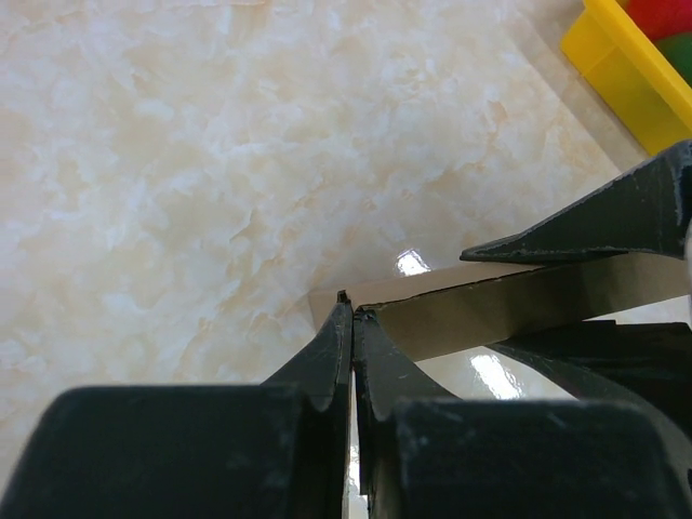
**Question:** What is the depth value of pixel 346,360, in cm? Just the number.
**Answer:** 9.4

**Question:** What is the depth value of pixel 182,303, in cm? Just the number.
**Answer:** 27.0

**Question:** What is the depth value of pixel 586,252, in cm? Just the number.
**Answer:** 12.1

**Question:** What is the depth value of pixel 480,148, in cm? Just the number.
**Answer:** 32.7

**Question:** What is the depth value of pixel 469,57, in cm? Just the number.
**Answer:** 34.2

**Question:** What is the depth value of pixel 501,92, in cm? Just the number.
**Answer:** 34.0

